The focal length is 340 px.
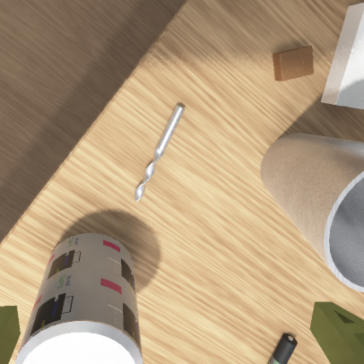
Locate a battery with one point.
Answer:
(280,357)

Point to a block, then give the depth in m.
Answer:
(293, 63), 0.255 m

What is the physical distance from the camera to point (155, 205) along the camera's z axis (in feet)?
0.939

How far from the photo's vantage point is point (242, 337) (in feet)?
1.151

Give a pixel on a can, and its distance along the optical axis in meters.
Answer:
[82, 329], 0.183 meters

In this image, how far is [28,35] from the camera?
872mm

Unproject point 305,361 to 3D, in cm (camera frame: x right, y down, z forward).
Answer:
(12.5, 18.5, 37.7)

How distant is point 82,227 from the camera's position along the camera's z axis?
0.280 metres

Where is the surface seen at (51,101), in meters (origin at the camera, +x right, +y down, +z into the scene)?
(-0.379, -0.233, 0.940)

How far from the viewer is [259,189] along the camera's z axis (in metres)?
0.300

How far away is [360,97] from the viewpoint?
0.876ft

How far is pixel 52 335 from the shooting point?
0.181 m

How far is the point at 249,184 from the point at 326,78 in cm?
10.3

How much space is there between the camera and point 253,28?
25.4 cm
